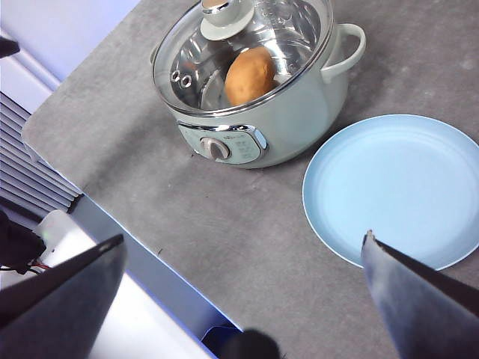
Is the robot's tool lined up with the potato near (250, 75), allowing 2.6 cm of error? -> No
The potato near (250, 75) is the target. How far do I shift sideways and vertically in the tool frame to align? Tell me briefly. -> Go 0.7 cm to the right and 3.9 cm up.
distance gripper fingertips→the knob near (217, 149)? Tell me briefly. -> Something like 28.9 cm.
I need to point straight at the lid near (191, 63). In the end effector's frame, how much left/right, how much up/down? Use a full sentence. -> Move the gripper 7.7 cm to the left and 5.1 cm up.
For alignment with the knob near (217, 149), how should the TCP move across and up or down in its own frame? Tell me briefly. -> Move 3.4 cm to the left and 4.5 cm down.
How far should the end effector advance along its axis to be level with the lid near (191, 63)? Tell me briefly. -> Close to 40.5 cm.
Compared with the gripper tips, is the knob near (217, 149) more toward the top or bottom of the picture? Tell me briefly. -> The knob near (217, 149) is nearer the top of the picture than the gripper tips.
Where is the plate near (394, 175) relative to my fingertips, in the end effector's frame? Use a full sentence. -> You'd move 17.9 cm to the right, 7.1 cm down and 26.3 cm forward.
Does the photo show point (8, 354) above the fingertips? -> No.
